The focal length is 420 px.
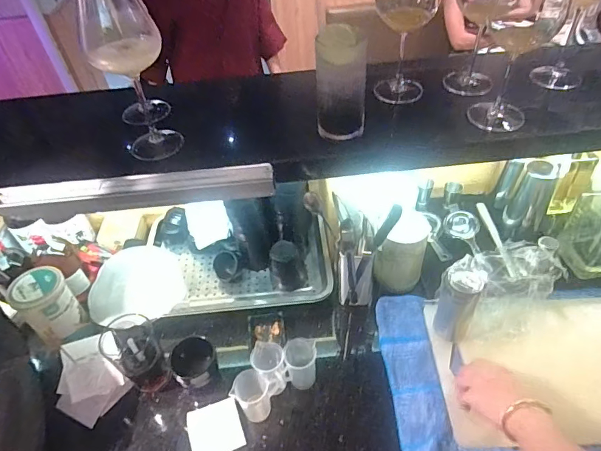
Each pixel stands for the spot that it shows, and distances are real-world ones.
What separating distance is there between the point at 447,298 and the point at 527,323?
161 mm

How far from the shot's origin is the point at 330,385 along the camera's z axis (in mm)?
705

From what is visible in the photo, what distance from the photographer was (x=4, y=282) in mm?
765

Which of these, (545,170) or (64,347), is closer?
(64,347)

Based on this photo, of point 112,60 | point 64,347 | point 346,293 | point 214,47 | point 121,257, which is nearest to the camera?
point 112,60

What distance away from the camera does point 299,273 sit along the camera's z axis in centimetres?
82.0

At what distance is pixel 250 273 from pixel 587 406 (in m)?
0.63

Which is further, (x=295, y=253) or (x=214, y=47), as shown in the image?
(x=214, y=47)

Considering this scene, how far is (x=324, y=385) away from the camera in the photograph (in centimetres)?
70.6

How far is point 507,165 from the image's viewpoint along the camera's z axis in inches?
36.47

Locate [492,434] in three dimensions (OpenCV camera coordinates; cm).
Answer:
(28.5, 30.9, 61.8)

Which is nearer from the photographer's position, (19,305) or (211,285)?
(19,305)

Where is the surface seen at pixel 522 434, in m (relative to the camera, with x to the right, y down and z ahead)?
(0.260, 0.245, 0.490)

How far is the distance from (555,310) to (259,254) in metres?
0.57

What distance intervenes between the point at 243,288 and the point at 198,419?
0.26 m

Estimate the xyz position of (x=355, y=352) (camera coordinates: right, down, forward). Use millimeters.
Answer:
(100, 230, 752)

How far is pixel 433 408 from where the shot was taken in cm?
66.1

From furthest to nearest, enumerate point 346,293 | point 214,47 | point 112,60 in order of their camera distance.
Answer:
point 214,47 > point 346,293 > point 112,60

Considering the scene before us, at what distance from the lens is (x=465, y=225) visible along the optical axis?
88.9 centimetres

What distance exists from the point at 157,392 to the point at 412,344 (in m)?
0.45

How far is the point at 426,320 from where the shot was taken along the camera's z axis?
77.3cm

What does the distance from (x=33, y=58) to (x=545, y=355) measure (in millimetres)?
2516

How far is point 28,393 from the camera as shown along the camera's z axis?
68.2cm
